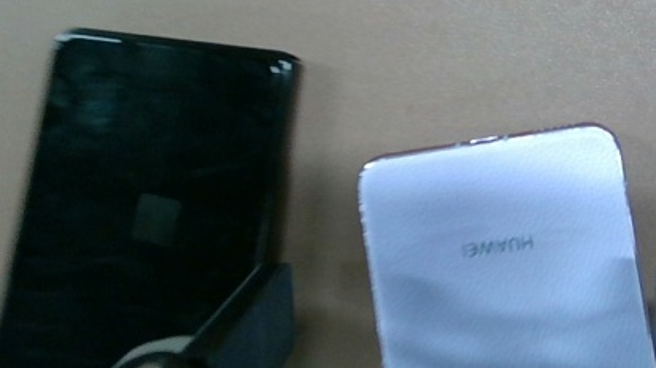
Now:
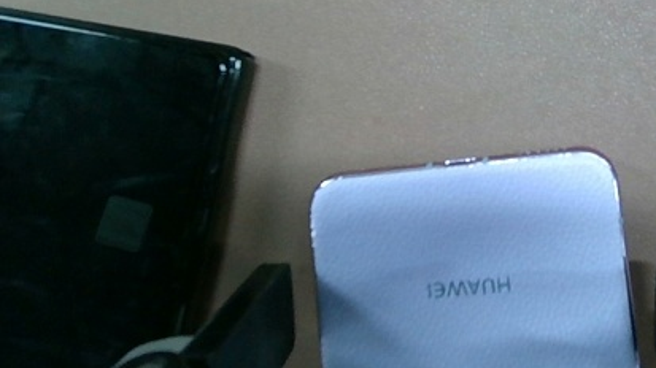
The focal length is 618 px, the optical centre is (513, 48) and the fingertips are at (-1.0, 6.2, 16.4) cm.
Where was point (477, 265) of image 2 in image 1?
[503, 227]
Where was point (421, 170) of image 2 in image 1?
[451, 149]
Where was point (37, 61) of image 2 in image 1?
[118, 73]
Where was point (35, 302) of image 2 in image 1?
[136, 274]
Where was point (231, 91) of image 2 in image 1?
[282, 90]
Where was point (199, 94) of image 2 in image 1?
[256, 94]
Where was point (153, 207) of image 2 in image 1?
[224, 192]
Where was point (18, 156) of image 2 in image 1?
[108, 154]
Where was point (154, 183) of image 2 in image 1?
[225, 171]
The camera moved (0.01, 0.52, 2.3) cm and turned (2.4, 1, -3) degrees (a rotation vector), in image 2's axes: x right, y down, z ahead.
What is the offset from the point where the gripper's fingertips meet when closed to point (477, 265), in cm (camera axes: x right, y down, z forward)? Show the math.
In image 1: (503, 227)
Lens distortion: small
Corrected for the turn = (503, 227) rotated by (-2.4, -1, 3) degrees = (482, 254)
Disparity in y = 254 - 265 = -11 px
Pixels from centre = 254 - 48 = 206 px
Depth = (focal length * move down - pixels from centre * move ahead) / disparity = (618 * 0.52 - 206 * 2.3) / (-11) = (321.36 - 473.8) / (-11) = -152.44 / (-11) = 13.9 cm
Right of the camera = (x - centre x) * depth / focal length = (477 - 513) * 13.9 / 618 = -0.8 cm
Down from the camera = (y - centre y) * depth / focal length = (265 - 48) * 13.9 / 618 = 4.9 cm
Offset = (right, down, depth) - fingertips = (-0.8, 4.9, 13.9) - (-1.0, 6.2, 16.4) = (0.2, -1.3, -2.5) cm
Would closing now pinch that exact spot? maybe
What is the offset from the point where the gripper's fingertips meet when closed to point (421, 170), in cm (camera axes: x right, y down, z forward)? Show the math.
In image 1: (451, 149)
Lens distortion: small
Corrected for the turn = (451, 149) rotated by (-2.4, -1, 3) degrees = (434, 172)
Disparity in x = 434 - 421 = 13 px
Pixels from centre = 434 - 513 = -79 px
Depth = (focal length * move right - pixels from centre * move ahead) / disparity = (618 * 0.01 - (-79) * 2.3) / 13 = (6.18 - (-181.7)) / 13 = 187.88 / 13 = 14.5 cm
Right of the camera = (x - centre x) * depth / focal length = (421 - 513) * 14.5 / 618 = -2.2 cm
Down from the camera = (y - centre y) * depth / focal length = (170 - 48) * 14.5 / 618 = 2.9 cm
Offset = (right, down, depth) - fingertips = (-2.2, 2.9, 14.5) - (-1.0, 6.2, 16.4) = (-1.2, -3.3, -1.9) cm
Would closing now pinch that exact spot? no
